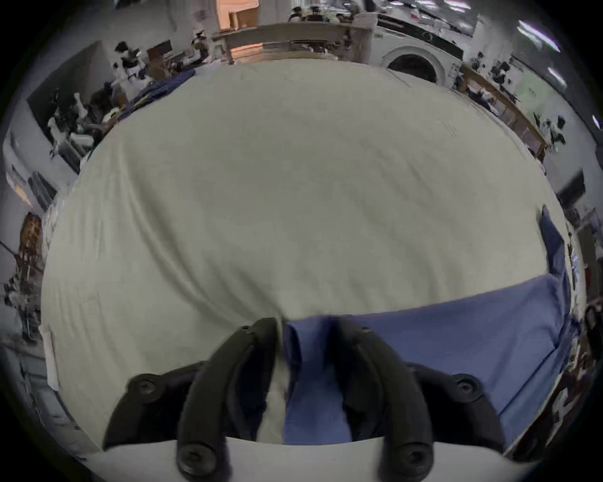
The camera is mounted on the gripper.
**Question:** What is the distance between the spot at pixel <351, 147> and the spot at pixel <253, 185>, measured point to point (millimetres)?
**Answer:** approx. 108 millimetres

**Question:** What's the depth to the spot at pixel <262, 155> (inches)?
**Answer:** approx. 6.3 inches

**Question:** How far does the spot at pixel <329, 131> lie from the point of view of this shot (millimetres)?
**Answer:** approx. 177 millimetres

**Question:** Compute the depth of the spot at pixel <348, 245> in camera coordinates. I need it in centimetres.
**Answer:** approx. 12.4 centimetres

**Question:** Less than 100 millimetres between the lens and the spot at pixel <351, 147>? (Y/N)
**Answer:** N

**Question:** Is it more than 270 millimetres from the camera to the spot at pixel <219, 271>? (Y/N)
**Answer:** N

